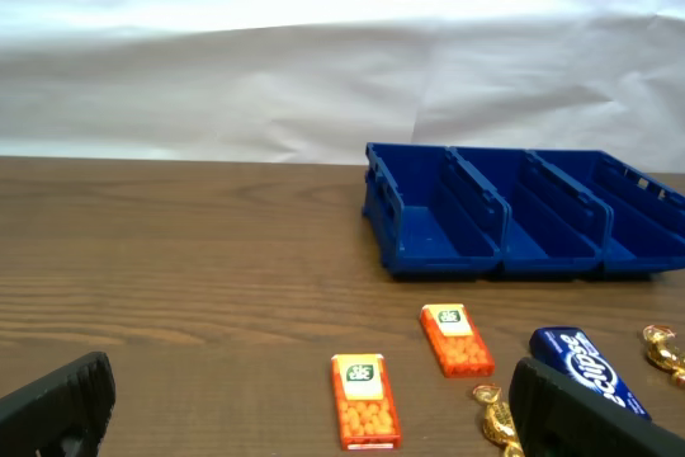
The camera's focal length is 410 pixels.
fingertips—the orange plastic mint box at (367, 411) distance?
7.5 in, roughly.

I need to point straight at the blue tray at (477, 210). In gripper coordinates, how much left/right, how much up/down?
Move 5.9 in to the right and 3.4 in down.

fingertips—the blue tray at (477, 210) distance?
13.7 in, roughly.

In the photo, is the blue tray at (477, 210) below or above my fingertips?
The blue tray at (477, 210) appears above the fingertips in the photo.

